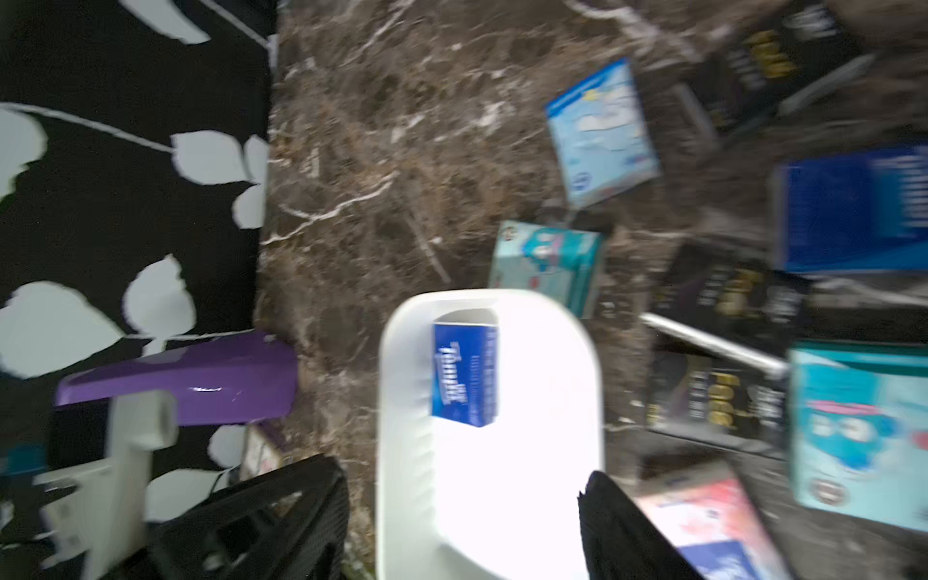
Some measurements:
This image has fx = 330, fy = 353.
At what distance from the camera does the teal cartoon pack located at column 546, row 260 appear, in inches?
around 9.0 inches
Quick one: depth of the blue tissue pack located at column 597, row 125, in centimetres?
around 21.5 centimetres
